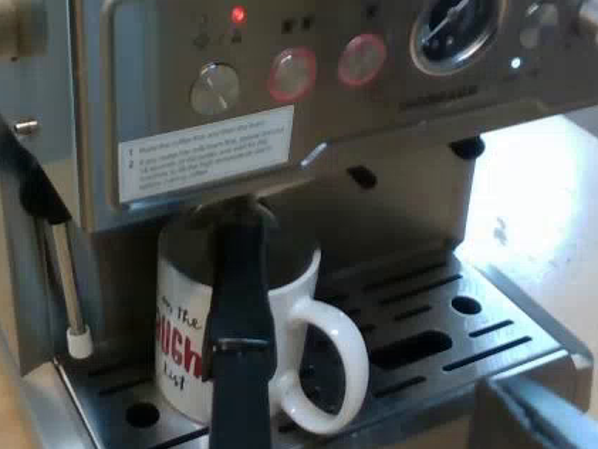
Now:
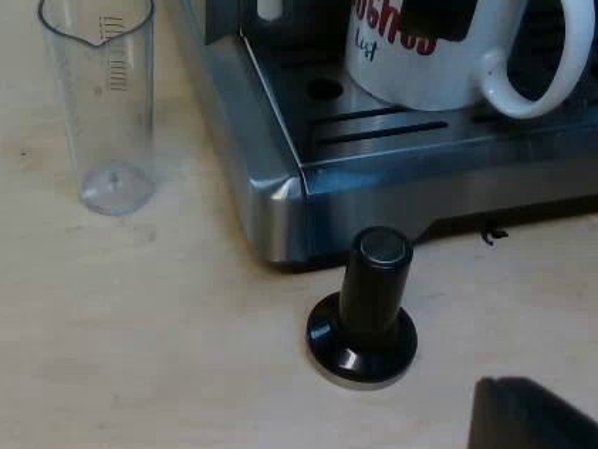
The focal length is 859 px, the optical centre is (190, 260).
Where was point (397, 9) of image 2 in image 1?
[198, 354]
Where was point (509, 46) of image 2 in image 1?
[298, 365]
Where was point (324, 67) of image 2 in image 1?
[140, 389]
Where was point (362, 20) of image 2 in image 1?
[168, 356]
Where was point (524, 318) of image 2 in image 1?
out of view
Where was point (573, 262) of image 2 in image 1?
out of view
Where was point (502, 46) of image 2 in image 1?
[293, 367]
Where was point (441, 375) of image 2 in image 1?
out of view
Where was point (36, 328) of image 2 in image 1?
out of view
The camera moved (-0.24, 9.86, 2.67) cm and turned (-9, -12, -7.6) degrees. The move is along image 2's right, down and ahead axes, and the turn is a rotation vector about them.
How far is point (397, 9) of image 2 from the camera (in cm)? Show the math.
Match in image 1: (198, 354)
Lens distortion: small
Without the rotation = (198, 354) rotated by (9, 12, 7.6) degrees = (376, 232)
Disparity in y = 232 - 9 = 223 px
Pixels from centre = 232 - 260 = -28 px
Depth = (focal length * move down - pixels from centre * move ahead) / disparity = (859 * 9.86 - (-28) * 2.67) / 223 = (8469.74 - (-74.76)) / 223 = 8544.5 / 223 = 38.3 cm
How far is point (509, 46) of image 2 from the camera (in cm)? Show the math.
Match in image 1: (298, 365)
Lens distortion: small
Without the rotation = (298, 365) rotated by (9, 12, 7.6) degrees = (480, 257)
Disparity in y = 257 - 46 = 211 px
Pixels from centre = 257 - 260 = -3 px
Depth = (focal length * move down - pixels from centre * move ahead) / disparity = (859 * 9.86 - (-3) * 2.67) / 211 = (8469.74 - (-8.01)) / 211 = 8477.75 / 211 = 40.2 cm
